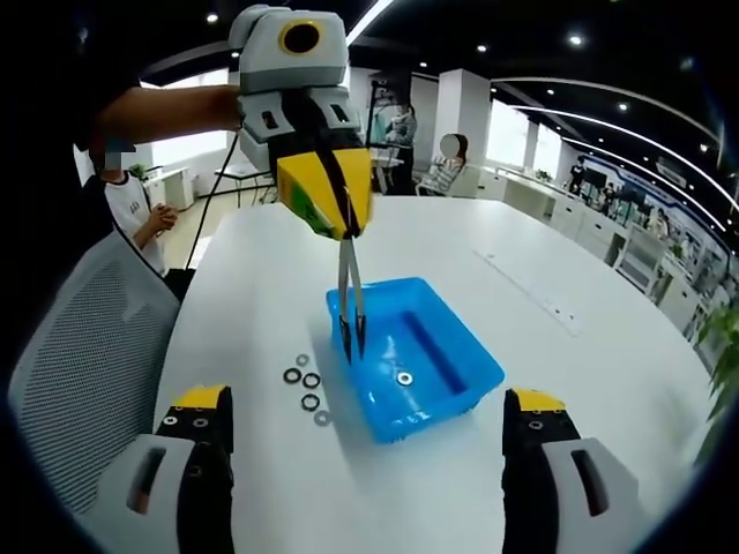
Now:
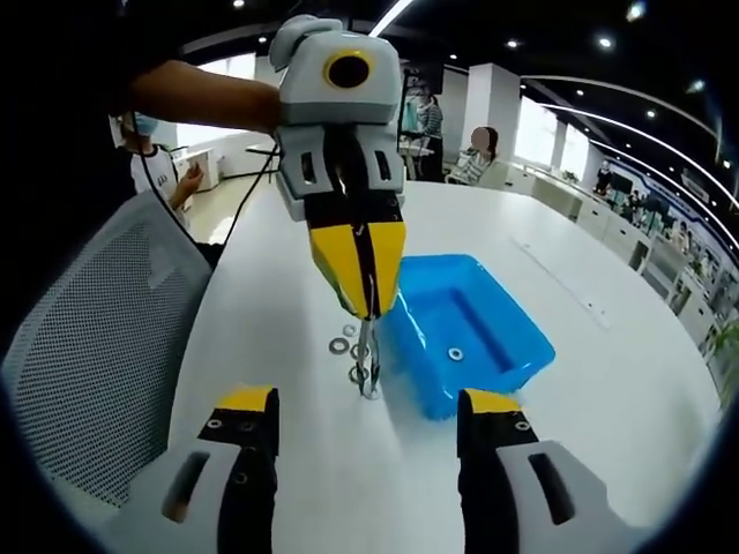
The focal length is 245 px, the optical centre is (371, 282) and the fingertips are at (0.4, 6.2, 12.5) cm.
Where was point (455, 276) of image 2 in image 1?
[407, 299]
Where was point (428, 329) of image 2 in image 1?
[379, 354]
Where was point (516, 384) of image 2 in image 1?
[468, 405]
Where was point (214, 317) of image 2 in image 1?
[181, 352]
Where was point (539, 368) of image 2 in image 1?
[491, 388]
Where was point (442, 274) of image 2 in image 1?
[395, 298]
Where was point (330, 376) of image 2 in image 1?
[284, 405]
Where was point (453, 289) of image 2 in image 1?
[405, 311]
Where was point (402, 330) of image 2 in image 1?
[353, 356]
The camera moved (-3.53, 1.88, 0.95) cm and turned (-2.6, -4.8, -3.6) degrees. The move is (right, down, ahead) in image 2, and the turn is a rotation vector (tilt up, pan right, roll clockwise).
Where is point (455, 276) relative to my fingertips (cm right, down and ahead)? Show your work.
Match in image 1: (407, 299)
Lens distortion: too large to triangulate
Depth ≈ 29.5 cm
Right of the camera ≈ 10.6 cm
Down from the camera ≈ -0.8 cm
Offset = (right, down, depth) - fingertips = (10.6, -0.8, 29.5) - (0.4, 6.2, 12.5) = (10.2, -7.0, 17.0) cm
Between the fingers? no
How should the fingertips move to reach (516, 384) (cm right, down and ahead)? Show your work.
Match in image 1: (468, 405)
Lens distortion: too large to triangulate
Depth ≈ 17.4 cm
Right of the camera ≈ 12.8 cm
Down from the camera ≈ 9.0 cm
Offset = (right, down, depth) - fingertips = (12.8, 9.0, 17.4) - (0.4, 6.2, 12.5) = (12.4, 2.8, 4.9) cm
Between the fingers? no
